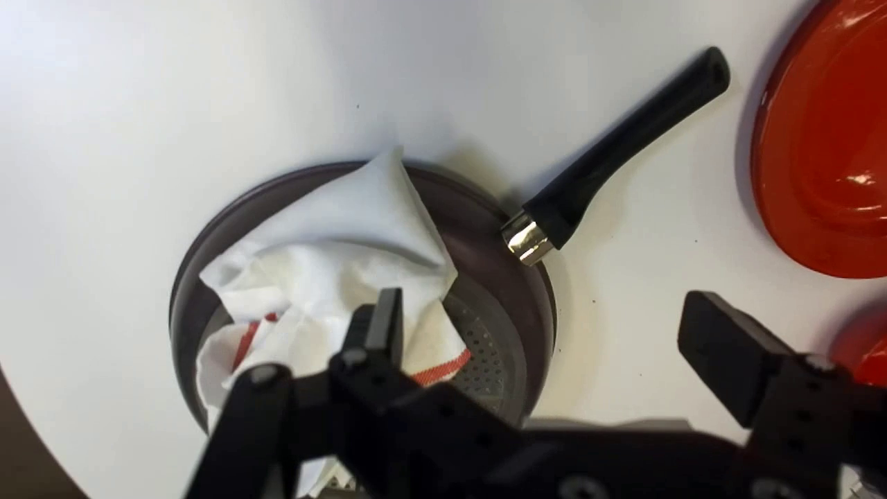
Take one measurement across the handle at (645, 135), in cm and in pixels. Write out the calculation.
True span ≈ 20.0 cm
Endpoints: (512, 251), (728, 64)
Span in pixels = √((728 − 512)² + (251 − 64)²) = 286 px
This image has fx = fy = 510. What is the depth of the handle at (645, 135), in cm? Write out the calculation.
Distance = focal length × true span ÷ span in pixels = 510 × 20.0 ÷ 286 = 35.7 cm
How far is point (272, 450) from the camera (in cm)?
8.8
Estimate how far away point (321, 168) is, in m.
0.363
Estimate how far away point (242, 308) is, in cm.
31.5
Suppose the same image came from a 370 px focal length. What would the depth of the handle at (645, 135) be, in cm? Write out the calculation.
Distance = focal length × true span ÷ span in pixels = 370 × 20.0 ÷ 286 = 25.9 cm
